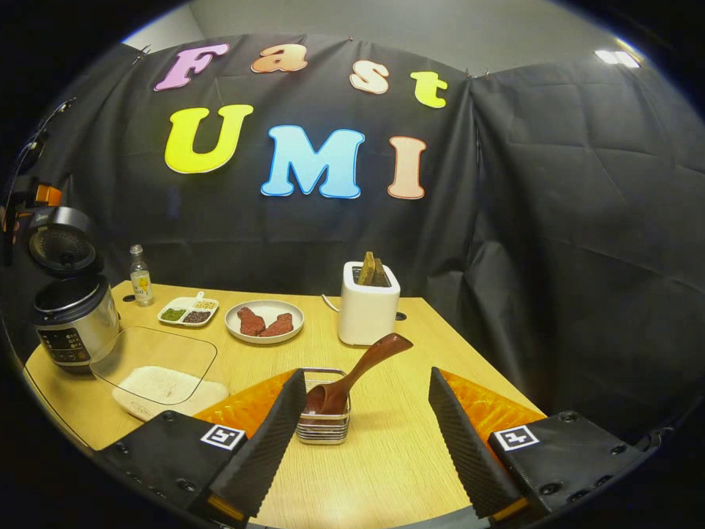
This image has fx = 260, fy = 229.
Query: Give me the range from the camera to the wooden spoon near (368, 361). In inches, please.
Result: 11.0 in
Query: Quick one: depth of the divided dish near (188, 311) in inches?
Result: 22.8 in
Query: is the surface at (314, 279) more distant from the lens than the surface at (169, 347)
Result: Yes
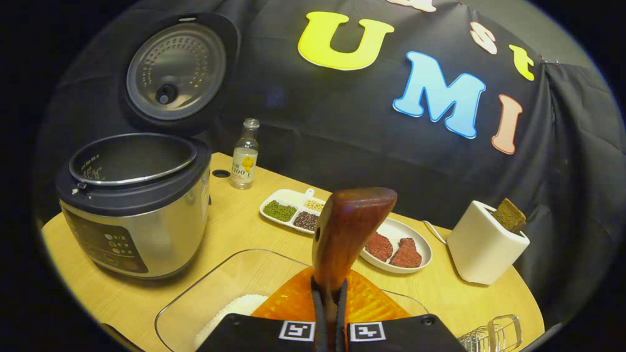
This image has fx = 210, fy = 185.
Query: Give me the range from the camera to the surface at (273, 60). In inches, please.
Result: 24.2 in
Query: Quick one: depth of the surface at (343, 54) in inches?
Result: 22.8 in
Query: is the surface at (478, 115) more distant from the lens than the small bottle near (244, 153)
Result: Yes
